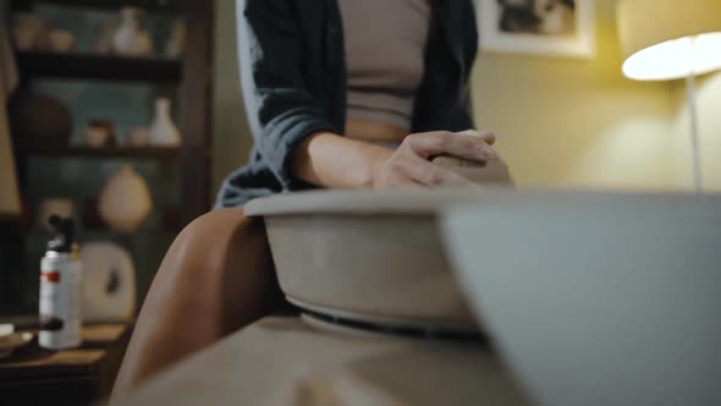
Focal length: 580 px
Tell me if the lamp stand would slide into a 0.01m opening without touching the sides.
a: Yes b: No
b
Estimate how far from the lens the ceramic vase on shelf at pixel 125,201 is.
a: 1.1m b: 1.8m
b
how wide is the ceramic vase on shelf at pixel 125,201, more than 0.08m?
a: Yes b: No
a
